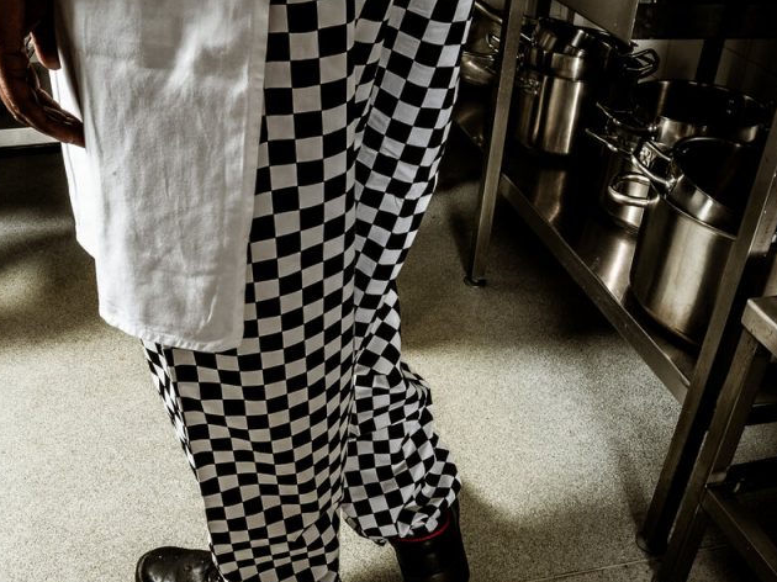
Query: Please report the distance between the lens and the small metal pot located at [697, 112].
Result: Approximately 1.89 metres.
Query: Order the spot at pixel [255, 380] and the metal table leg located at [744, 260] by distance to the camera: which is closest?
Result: The spot at pixel [255, 380].
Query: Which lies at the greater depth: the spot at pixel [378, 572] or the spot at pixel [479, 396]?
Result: The spot at pixel [479, 396].
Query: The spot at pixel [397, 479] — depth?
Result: Approximately 1.28 metres.
